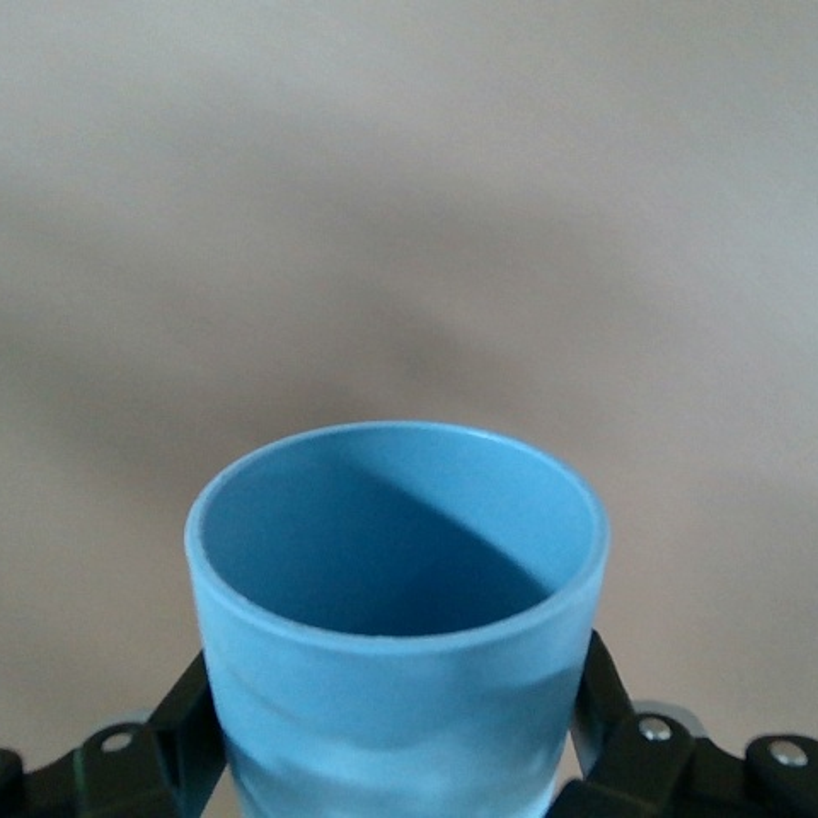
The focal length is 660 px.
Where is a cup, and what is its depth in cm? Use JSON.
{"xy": [397, 575], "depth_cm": 16.7}
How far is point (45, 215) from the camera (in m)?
0.40
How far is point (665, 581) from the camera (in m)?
0.36
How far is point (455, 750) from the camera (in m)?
0.10
